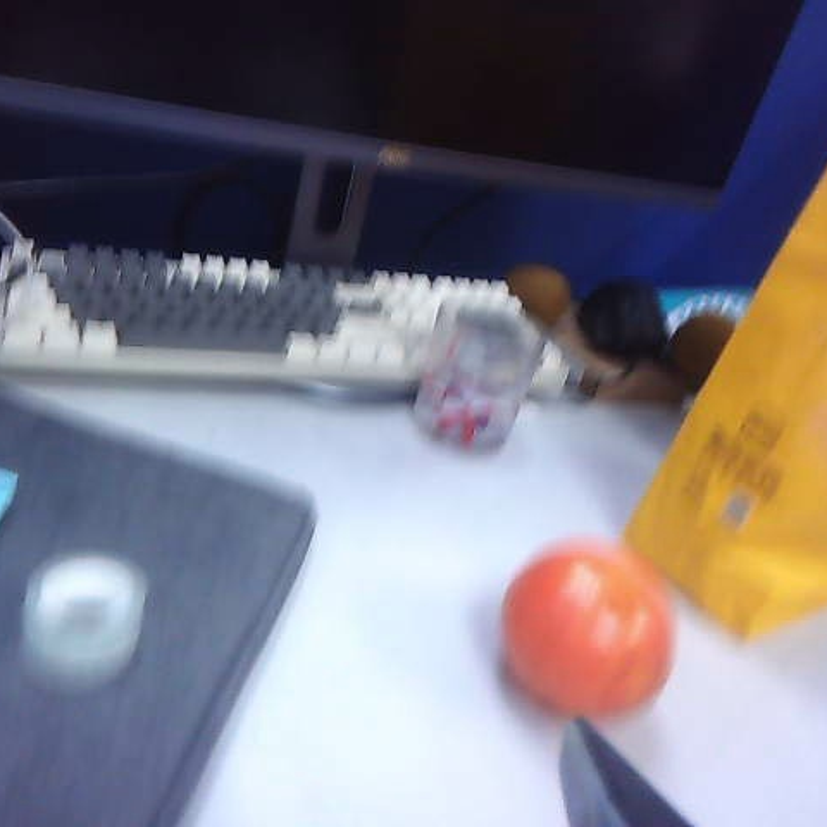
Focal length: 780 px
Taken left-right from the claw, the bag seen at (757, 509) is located 23.0 centimeters to the right.
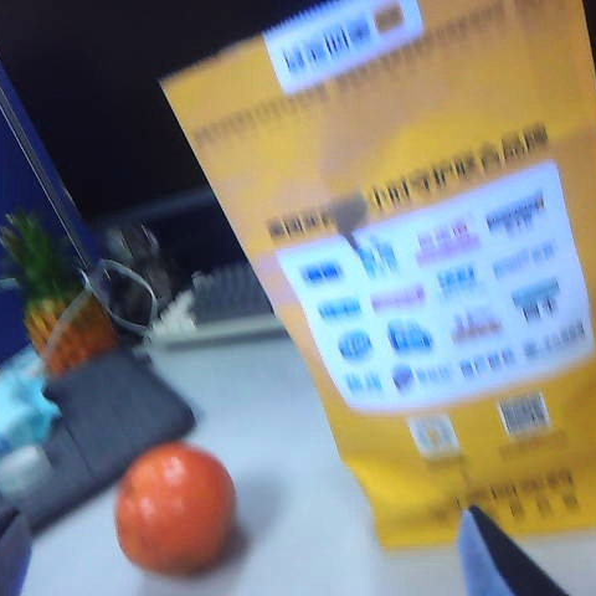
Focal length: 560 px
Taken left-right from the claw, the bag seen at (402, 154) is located 4.5 centimeters to the right.
